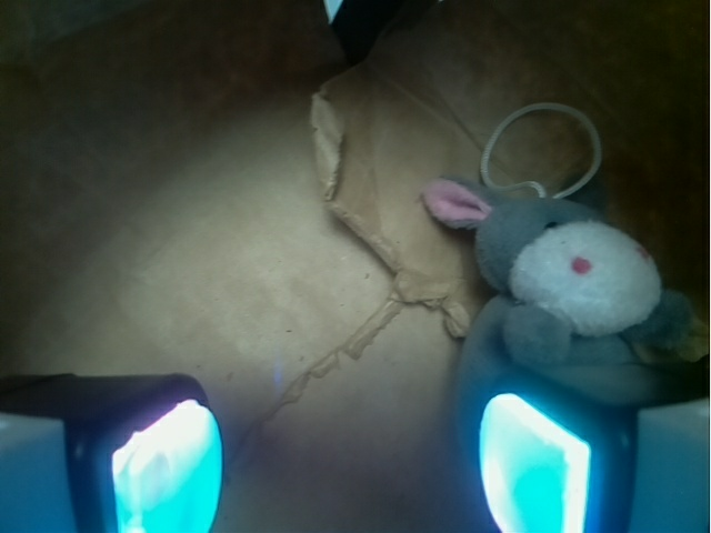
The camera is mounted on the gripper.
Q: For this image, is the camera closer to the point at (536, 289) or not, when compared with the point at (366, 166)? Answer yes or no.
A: yes
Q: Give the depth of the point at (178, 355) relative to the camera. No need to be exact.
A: It's 104 mm away.
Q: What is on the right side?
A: A grey stuffed animal
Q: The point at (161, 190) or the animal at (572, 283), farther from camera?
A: The point at (161, 190) is deeper.
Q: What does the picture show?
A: A grey plush animal with a white muzzle lies on a brown, torn papery surface, with two brightly lit gripper fingers at the bottom of the view.
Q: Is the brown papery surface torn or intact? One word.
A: Torn
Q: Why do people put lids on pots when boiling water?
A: A lid traps heat, so the water boils faster.
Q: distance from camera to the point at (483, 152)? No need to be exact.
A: Around 115 mm.
